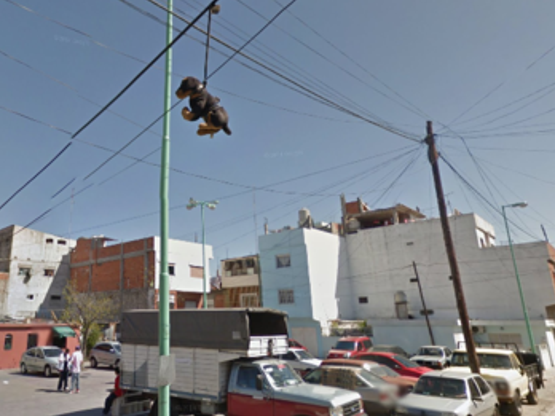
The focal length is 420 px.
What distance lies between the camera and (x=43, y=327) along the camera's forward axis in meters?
29.4

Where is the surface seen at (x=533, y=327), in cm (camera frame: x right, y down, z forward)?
(1699, 835, 3545)

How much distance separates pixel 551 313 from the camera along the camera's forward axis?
41.5 m

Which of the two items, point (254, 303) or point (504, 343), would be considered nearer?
point (504, 343)

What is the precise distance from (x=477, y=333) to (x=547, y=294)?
5608 millimetres

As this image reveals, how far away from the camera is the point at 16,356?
2712 cm

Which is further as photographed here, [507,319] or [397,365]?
[507,319]

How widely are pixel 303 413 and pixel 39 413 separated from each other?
30.2ft

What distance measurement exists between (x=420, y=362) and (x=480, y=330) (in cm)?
1586

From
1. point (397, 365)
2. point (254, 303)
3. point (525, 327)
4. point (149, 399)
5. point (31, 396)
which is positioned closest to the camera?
point (149, 399)

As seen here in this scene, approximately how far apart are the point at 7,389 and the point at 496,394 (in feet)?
63.7

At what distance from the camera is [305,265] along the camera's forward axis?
130 ft

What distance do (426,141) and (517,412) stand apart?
10.0 m

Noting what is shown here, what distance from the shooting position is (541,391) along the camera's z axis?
2300 cm

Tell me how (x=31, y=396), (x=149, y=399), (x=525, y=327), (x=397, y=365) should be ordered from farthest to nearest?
(x=525, y=327) → (x=397, y=365) → (x=31, y=396) → (x=149, y=399)

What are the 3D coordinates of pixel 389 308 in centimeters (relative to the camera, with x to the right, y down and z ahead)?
(911, 903, 4232)

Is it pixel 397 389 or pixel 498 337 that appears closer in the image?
pixel 397 389

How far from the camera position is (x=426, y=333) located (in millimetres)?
35627

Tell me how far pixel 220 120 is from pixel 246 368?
8.15 meters

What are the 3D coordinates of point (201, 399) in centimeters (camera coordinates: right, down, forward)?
(-229, 525, 1168)

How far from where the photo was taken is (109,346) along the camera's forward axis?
27.2 meters

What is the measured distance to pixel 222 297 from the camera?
146 feet

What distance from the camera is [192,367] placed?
11972mm
